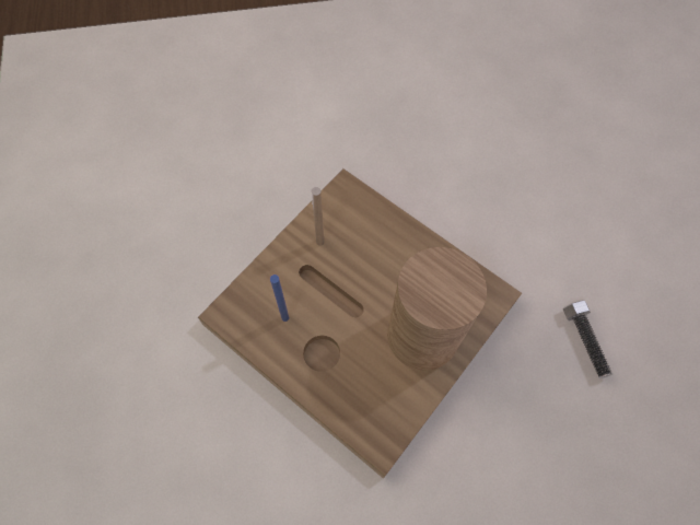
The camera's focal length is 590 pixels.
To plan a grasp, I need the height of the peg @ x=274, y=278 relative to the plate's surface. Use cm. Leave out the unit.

5.4

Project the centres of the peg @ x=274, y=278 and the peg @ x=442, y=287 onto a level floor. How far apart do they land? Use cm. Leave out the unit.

7.4

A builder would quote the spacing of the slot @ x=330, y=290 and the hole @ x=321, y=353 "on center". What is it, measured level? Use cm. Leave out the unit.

3.6

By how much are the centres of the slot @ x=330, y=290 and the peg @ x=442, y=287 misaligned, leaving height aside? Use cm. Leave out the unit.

5.6

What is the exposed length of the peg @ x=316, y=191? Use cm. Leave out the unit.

5.6

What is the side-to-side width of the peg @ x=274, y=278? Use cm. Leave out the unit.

0.4

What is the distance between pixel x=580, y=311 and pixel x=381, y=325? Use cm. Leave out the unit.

10.9

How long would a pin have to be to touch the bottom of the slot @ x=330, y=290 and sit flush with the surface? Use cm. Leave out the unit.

0.7

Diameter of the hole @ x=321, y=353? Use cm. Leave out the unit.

2.0

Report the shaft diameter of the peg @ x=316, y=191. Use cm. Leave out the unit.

0.5

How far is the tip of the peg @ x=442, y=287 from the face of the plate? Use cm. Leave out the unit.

6.8

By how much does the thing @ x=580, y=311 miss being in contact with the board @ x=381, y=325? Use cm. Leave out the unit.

2.4

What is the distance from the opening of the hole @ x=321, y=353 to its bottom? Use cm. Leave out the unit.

0.7

